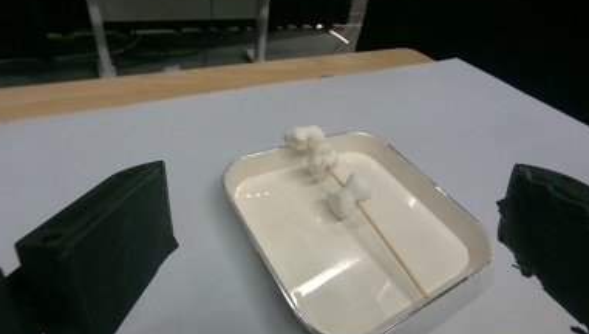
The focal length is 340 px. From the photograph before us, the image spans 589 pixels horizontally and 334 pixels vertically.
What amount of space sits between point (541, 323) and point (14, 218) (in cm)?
32.8

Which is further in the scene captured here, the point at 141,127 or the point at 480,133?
the point at 480,133

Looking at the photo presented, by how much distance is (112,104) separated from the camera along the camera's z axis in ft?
1.13

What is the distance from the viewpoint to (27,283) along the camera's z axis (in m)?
0.06

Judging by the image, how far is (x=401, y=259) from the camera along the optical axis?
0.21 m

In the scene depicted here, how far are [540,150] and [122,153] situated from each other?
0.42 meters

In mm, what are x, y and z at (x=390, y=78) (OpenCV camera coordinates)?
(130, -121, 450)

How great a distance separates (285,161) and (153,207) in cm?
19.3

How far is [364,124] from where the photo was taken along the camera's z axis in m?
0.35

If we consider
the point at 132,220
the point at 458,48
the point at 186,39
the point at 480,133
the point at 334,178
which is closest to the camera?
the point at 132,220

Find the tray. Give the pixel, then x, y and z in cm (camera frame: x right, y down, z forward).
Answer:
[472,232], at (12.5, 4.6, 23.3)

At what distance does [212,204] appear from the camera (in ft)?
0.78

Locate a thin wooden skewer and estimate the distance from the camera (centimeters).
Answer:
[390, 246], 21.5 centimeters

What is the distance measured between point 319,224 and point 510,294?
13.2cm

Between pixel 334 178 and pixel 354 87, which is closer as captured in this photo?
pixel 334 178

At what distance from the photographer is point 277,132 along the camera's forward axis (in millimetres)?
315

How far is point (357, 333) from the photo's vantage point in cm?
18.0

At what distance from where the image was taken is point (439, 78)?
0.47 metres

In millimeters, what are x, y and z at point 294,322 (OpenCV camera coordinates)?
(0, 84, 182)
